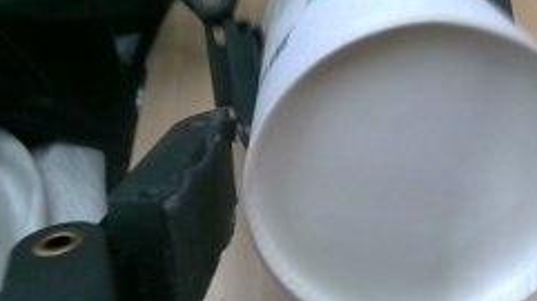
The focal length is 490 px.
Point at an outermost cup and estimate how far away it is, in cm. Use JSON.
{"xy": [426, 157], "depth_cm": 7.2}
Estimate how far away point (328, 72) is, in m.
0.067
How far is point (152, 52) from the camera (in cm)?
37.5
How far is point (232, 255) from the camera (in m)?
0.242
